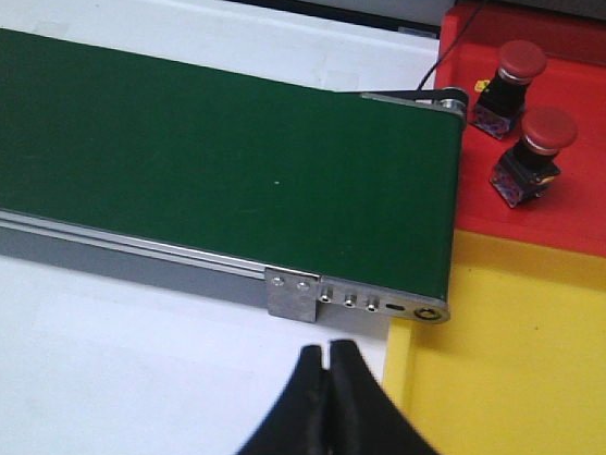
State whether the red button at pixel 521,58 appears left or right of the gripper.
right

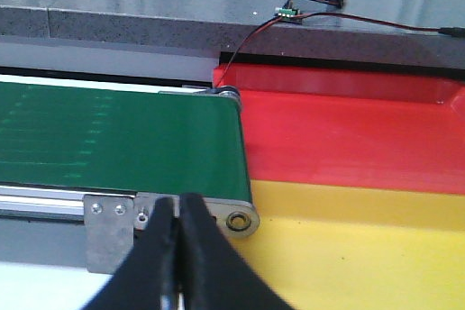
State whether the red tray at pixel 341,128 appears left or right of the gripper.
right

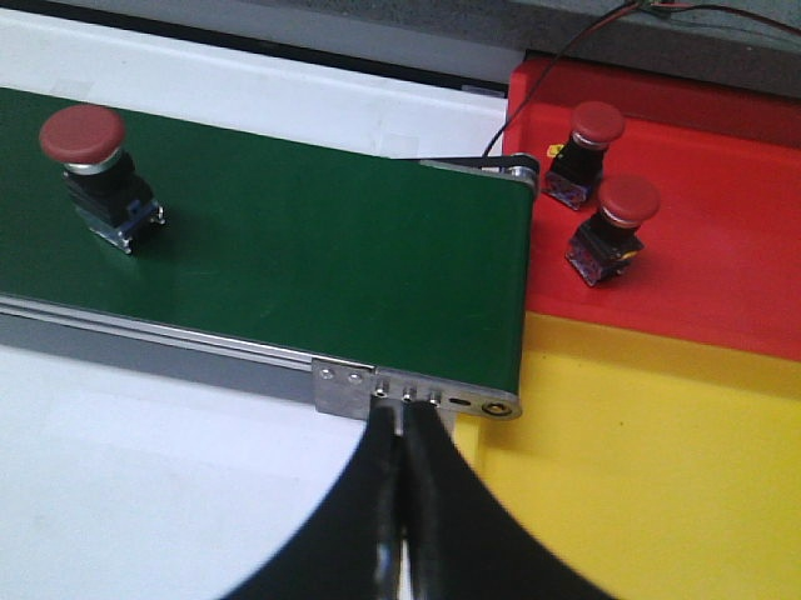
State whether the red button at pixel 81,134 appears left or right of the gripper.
left

